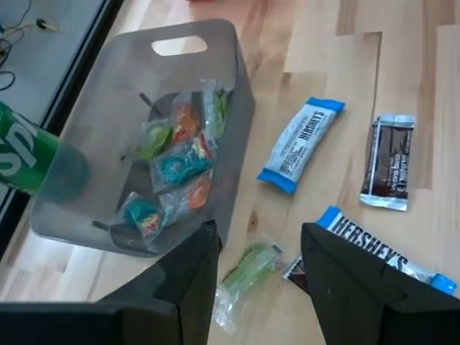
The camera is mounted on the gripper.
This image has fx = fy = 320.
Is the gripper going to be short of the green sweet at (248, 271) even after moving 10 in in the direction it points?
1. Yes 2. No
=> 2
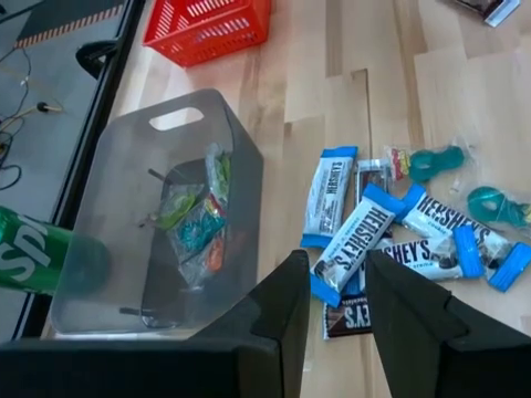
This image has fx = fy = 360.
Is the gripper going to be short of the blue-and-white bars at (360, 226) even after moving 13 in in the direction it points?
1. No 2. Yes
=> 1
